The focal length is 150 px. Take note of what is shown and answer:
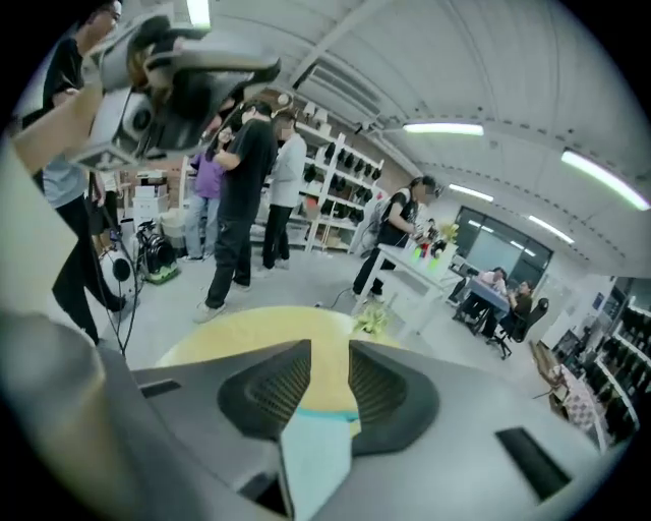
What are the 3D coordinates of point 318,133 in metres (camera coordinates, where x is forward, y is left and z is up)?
(1.817, 0.132, 1.885)

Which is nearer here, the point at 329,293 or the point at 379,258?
the point at 379,258

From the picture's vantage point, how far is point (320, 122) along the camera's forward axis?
70.58 inches

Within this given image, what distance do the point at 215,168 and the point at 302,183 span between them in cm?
123.4

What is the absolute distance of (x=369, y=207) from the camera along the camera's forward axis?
3.026 metres

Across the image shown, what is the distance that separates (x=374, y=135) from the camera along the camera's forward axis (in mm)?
2574

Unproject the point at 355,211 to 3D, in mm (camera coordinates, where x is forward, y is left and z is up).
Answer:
(2894, -536, 1054)

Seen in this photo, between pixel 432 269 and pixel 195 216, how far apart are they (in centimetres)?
233.4

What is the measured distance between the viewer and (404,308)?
71.78 inches

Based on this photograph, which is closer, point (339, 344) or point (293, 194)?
point (339, 344)

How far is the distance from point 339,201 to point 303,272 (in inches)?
55.76

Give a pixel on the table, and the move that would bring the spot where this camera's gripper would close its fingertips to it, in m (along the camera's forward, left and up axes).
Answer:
[254, 331], offset (0.198, 0.154, -0.093)

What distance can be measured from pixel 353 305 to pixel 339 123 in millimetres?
3356

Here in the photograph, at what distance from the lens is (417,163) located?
12.037ft

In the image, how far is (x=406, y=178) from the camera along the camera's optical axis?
393.1 cm

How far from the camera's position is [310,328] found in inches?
14.31

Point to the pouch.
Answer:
[317, 459]

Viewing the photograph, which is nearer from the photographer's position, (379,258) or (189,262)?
(379,258)

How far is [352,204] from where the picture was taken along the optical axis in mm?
2776
